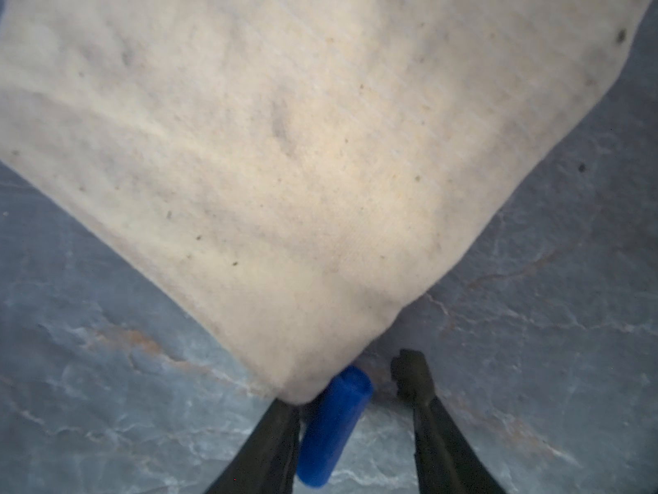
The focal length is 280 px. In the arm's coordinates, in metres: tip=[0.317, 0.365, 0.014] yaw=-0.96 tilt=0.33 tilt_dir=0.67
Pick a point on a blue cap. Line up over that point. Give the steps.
Blue cap: pixel (349, 390)
Going straight down, the gripper lands at: (353, 396)
Gap right in the picture ≈ 0.000 m
Gap up in the picture ≈ 0.006 m
Picture right, in the arm's axes = (cos(yaw), sin(yaw)) = (cos(-0.96), sin(-0.96)) = (0.574, -0.819)
Picture up, in the arm's axes = (-sin(yaw), cos(yaw)) = (0.819, 0.574)
Move = gap right * picture right + gap up * picture up = 0.000 * (0.574, -0.819) + 0.006 * (0.819, 0.574) = (0.005, 0.003) m
New position = tip + move = (0.317, 0.365) + (0.005, 0.003) = (0.322, 0.368) m
Length of the move = sqrt(0.005^2 + 0.003^2) = 0.006 m
Lined up to begin with (within 0.02 m)? 0.006 < 0.02, so yes
